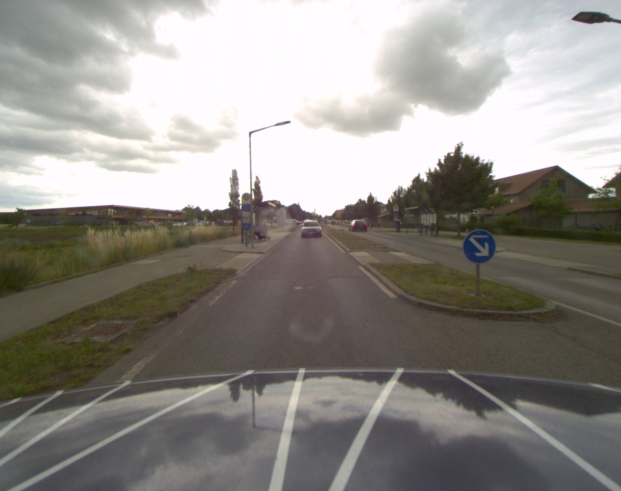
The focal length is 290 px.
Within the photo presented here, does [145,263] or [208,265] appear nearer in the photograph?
[208,265]

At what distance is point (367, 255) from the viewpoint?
12983 mm

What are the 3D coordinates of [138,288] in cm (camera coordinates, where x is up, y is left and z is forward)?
(-108, 441, 741)

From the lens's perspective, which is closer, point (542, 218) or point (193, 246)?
point (193, 246)

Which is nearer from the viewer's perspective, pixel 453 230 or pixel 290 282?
pixel 290 282

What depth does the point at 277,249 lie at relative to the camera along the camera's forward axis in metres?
16.2

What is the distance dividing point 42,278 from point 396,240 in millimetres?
20821

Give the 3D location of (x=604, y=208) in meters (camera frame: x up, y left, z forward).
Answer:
(4.00, -30.84, 31.25)

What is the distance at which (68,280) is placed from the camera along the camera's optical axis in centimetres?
861

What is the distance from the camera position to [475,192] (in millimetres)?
20205

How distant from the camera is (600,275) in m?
8.80

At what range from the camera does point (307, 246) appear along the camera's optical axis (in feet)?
59.1

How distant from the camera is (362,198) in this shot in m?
71.4

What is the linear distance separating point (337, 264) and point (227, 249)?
6.96 m

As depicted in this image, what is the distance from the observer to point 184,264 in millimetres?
11034

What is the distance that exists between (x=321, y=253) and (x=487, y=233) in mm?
23646

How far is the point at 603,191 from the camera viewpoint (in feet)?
107

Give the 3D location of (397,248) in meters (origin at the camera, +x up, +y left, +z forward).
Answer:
(-0.12, -5.02, 17.07)

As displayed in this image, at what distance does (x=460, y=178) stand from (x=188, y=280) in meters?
19.3

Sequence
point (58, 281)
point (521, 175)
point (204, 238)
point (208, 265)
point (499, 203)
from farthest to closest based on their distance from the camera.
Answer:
point (521, 175) > point (499, 203) > point (204, 238) > point (208, 265) > point (58, 281)

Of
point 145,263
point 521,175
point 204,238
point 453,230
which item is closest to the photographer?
point 145,263

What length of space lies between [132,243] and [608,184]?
1790 inches

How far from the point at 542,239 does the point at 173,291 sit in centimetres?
2442
